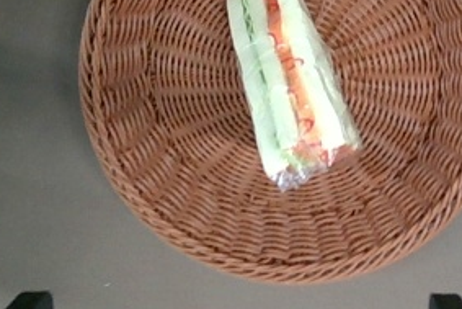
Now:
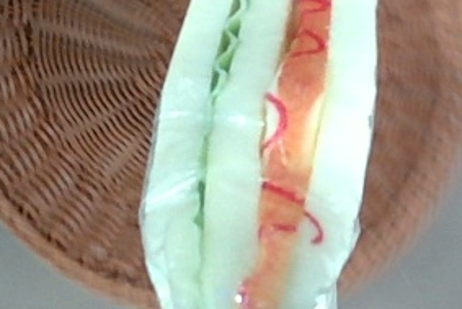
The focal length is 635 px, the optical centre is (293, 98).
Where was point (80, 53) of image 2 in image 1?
[197, 103]
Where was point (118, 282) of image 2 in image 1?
[278, 267]
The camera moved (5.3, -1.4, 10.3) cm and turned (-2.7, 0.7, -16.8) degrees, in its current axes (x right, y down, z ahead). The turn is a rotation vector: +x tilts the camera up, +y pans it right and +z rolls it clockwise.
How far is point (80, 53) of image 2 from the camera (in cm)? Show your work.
Same point in image 1: (197, 103)
Lens distortion: small
Without the rotation = (197, 103) rotated by (2.7, -0.7, 16.8) degrees = (196, 44)
Shift in x = 196 - 80 = 116 px
Pixels from centre = 196 - 293 = -97 px
Depth = (focal length * move right - pixels from centre * move ahead) / shift = (635 * 5.3 - (-97) * 10.3) / 116 = (3365.5 - (-999.1)) / 116 = 4364.6 / 116 = 37.6 cm
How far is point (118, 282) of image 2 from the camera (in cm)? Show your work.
Same point in image 1: (278, 267)
Lens distortion: small
Without the rotation = (278, 267) rotated by (2.7, -0.7, 16.8) degrees = (227, 223)
Shift in x = 227 - 118 = 109 px
Pixels from centre = 227 - 293 = -66 px
Depth = (focal length * move right - pixels from centre * move ahead) / shift = (635 * 5.3 - (-66) * 10.3) / 109 = (3365.5 - (-679.8)) / 109 = 4045.3 / 109 = 37.1 cm
